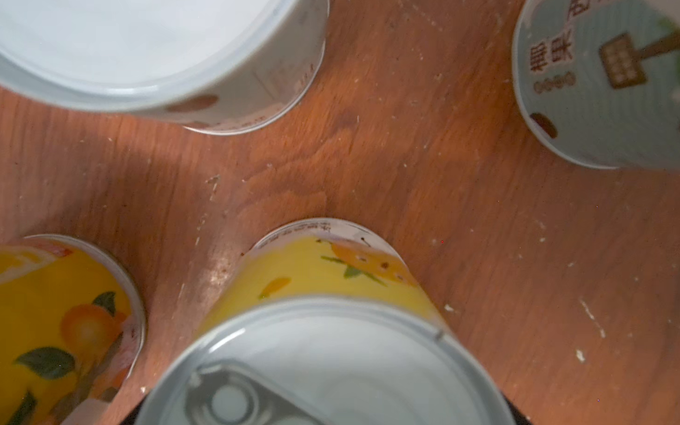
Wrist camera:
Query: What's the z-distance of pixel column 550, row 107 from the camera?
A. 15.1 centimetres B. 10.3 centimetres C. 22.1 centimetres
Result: B. 10.3 centimetres
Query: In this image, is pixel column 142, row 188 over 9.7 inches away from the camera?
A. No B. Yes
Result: A. No
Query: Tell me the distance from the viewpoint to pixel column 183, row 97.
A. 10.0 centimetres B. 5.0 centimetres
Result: B. 5.0 centimetres
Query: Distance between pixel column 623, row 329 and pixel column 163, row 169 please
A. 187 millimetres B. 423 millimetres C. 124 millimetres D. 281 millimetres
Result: A. 187 millimetres
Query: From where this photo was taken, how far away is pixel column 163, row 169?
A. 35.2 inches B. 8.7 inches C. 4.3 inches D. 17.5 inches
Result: C. 4.3 inches
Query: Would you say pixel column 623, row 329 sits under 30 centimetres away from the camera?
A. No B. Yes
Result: B. Yes
